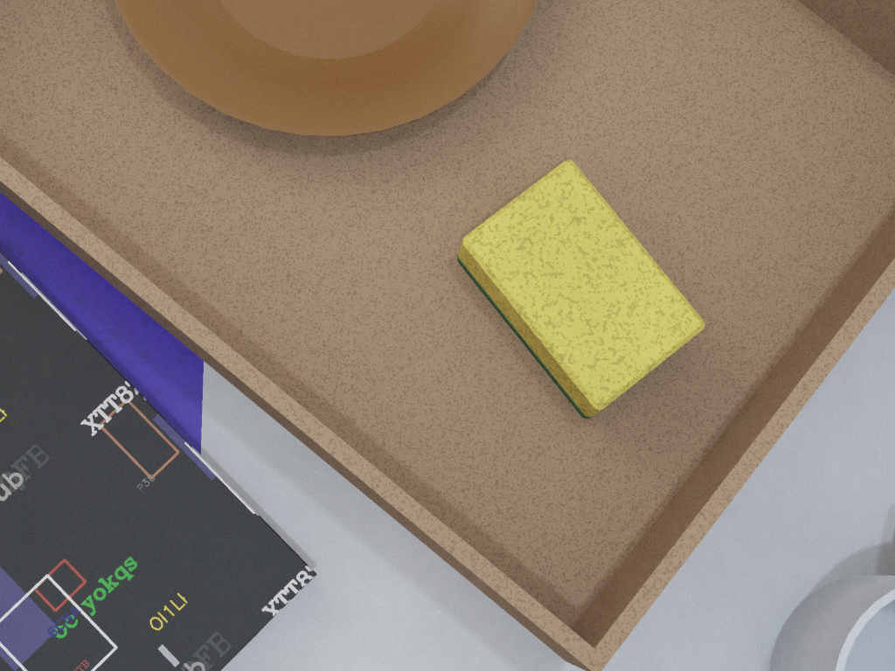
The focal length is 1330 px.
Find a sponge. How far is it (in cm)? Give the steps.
Location: (578, 289)
Endpoints: (509, 202), (646, 373)
Size in pixels = √((646 - 509)² + (373 - 202)²) = 219 px
Real size ≈ 8.8 cm
Distance = focal length · real size / size in pixels = 1330 · 8.8 / 219 = 53.4 cm
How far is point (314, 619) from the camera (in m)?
0.542
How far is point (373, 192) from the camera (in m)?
0.571
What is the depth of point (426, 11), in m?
0.582
